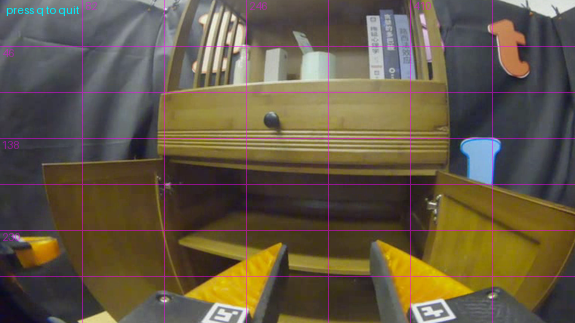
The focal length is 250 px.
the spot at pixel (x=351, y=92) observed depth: 34.4 centimeters
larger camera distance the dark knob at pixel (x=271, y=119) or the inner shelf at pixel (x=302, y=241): The inner shelf
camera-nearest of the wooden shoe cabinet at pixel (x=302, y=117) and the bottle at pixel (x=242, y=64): The wooden shoe cabinet
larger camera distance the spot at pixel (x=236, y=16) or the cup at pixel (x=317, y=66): The spot at pixel (x=236, y=16)
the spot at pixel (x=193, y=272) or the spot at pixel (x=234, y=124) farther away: The spot at pixel (x=193, y=272)
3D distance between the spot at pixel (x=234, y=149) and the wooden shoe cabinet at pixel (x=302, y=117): 13.7 centimeters
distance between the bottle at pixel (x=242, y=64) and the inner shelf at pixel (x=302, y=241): 55.9 centimeters
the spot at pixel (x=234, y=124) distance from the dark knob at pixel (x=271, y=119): 7.7 centimeters
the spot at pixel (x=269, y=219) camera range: 74.2 centimeters
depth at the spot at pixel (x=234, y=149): 41.9 centimeters
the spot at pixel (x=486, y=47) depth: 54.2 centimeters
